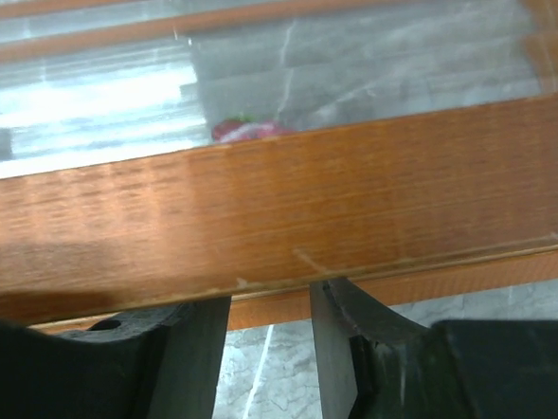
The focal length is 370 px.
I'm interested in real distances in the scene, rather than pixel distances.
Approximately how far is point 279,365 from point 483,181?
16.3 centimetres

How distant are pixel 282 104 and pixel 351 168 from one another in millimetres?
143

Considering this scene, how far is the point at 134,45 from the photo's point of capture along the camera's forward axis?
0.21 m

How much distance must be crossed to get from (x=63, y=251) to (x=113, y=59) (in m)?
0.17

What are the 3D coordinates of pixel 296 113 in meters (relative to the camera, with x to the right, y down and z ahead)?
(0.009, -0.053, 0.207)

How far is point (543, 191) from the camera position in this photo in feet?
0.25

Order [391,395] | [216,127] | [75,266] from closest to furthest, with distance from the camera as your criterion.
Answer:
[391,395], [75,266], [216,127]

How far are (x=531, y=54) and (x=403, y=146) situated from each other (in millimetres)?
192

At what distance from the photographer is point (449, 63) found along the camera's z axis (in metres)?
0.21

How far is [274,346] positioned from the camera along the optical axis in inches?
8.01

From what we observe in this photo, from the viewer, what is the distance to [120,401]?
0.186 ft

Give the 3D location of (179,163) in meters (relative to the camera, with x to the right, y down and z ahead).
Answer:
(-0.019, -0.009, 0.073)

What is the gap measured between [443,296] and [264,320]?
0.09 meters

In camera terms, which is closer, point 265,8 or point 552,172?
point 552,172

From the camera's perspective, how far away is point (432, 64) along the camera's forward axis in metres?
0.21

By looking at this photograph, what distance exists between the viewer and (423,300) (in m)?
0.20

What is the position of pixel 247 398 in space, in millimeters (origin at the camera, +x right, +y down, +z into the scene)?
(-17, 104, 203)

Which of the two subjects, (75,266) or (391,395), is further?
(75,266)

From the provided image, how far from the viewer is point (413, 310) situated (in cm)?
20.4

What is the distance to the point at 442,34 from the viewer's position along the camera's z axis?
0.681 feet

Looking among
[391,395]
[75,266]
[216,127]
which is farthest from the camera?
[216,127]

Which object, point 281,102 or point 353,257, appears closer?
point 353,257

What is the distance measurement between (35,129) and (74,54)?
47 millimetres
